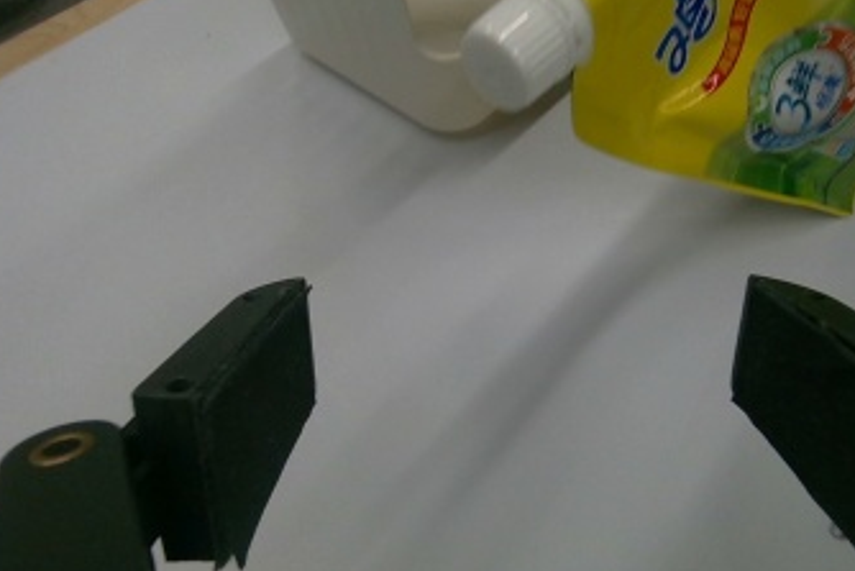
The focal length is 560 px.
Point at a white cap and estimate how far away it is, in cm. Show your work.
Location: (526, 47)
Edges: (495, 6), (560, 78)
Size in pixels = √((560 − 495)² + (78 − 6)²) = 97 px
Physical size ≈ 1.9 cm
Depth = focal length × physical size ÷ size in pixels = 560 × 1.9 ÷ 97 = 11.0 cm
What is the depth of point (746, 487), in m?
0.173
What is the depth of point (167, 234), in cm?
24.0
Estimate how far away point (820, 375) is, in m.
0.077
